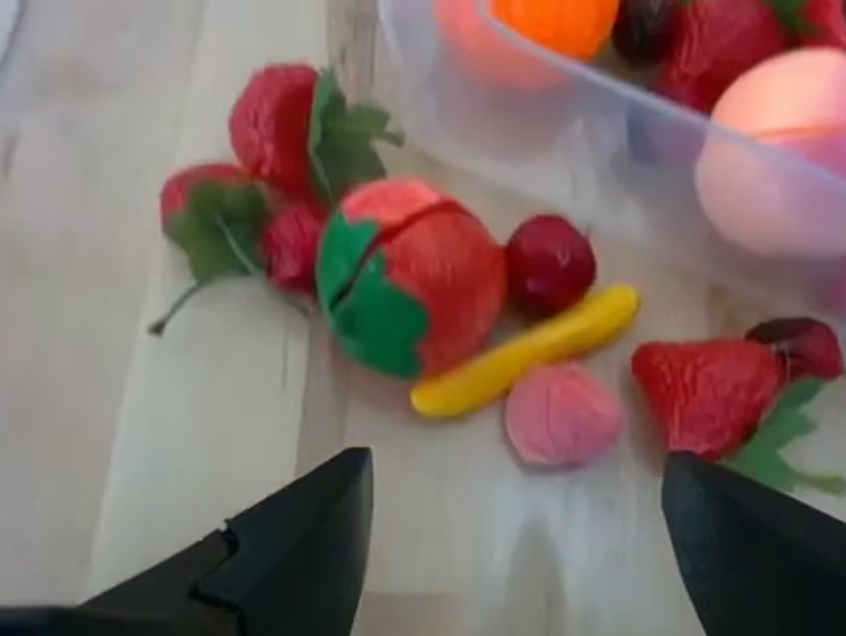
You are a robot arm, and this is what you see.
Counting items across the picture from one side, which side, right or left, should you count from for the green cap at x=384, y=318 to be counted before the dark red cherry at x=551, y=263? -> left
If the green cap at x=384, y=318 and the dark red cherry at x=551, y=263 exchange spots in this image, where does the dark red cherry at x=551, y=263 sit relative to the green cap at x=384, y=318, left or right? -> left
